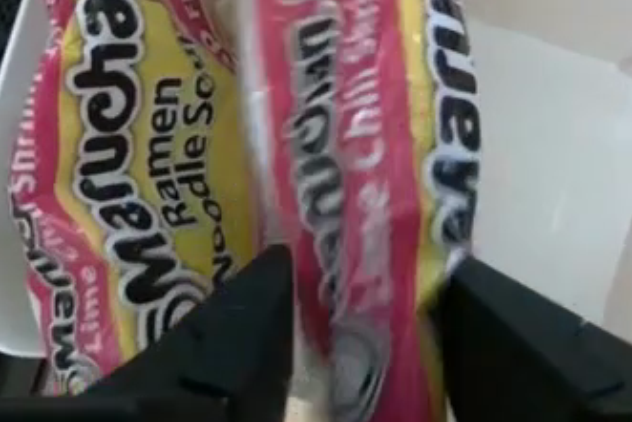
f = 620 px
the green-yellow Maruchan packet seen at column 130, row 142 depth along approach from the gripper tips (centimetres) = 3.0
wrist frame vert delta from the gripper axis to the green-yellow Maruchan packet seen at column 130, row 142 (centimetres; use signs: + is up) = 1.5
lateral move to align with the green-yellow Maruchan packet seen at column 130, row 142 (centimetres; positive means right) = -4.7
